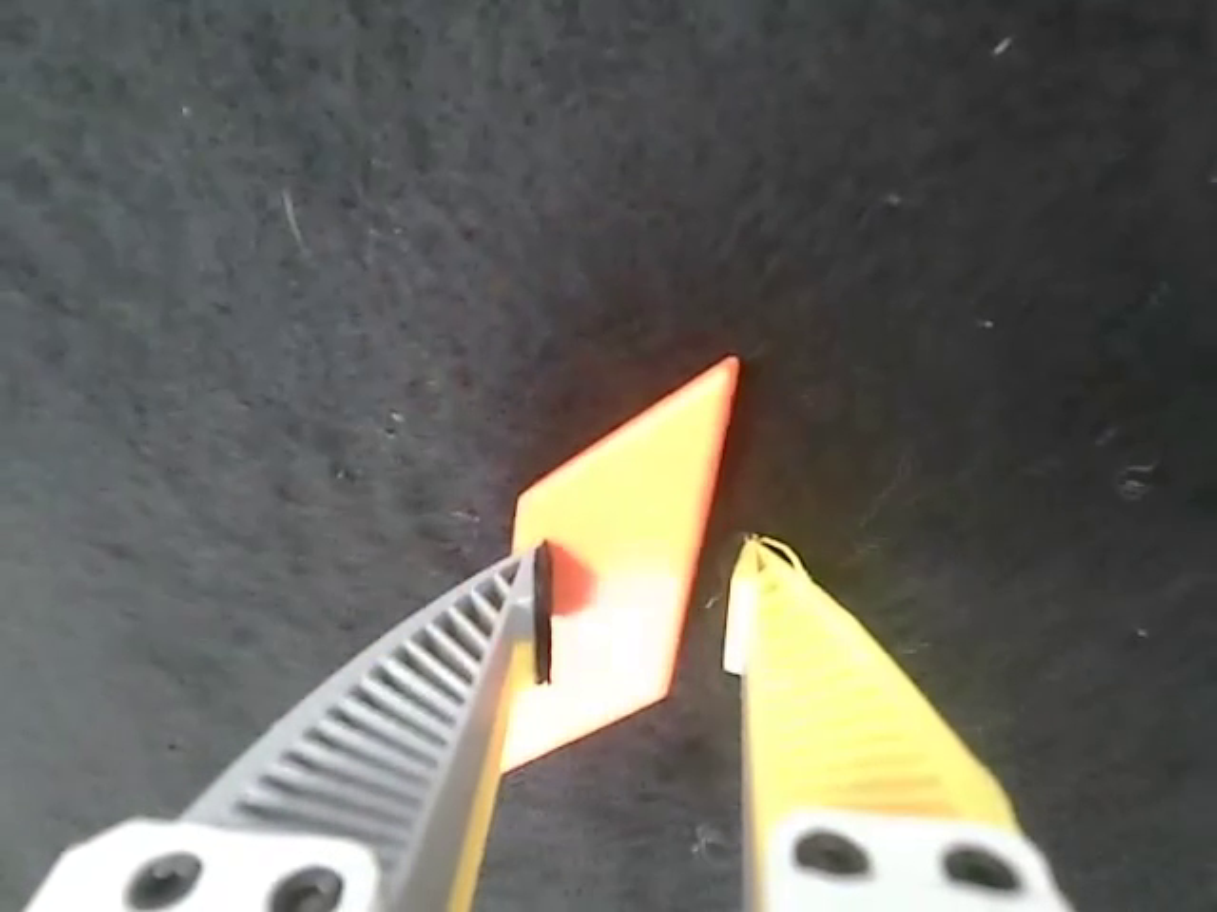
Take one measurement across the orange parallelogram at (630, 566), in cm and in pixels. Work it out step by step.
Actual size ~ 2.8 cm
Edge pixels: (515, 541), (695, 581)
Size in pixels = sqrt((695 - 515)**2 + (581 - 541)**2) = 184 px
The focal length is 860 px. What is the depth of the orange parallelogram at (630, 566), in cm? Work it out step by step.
Depth = focal length * actual size / size in pixels = 860 * 2.8 / 184 = 13.1 cm
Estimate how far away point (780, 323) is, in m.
0.11
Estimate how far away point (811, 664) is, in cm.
10.3
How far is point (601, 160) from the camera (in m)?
0.11
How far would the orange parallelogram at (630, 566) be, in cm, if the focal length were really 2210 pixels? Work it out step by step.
Depth = focal length * actual size / size in pixels = 2210 * 2.8 / 184 = 33.6 cm
